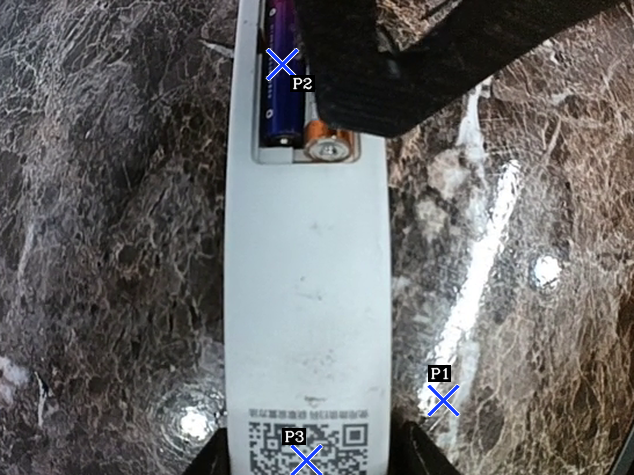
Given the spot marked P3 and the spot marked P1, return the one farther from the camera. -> The spot marked P1.
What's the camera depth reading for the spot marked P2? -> 87 mm.
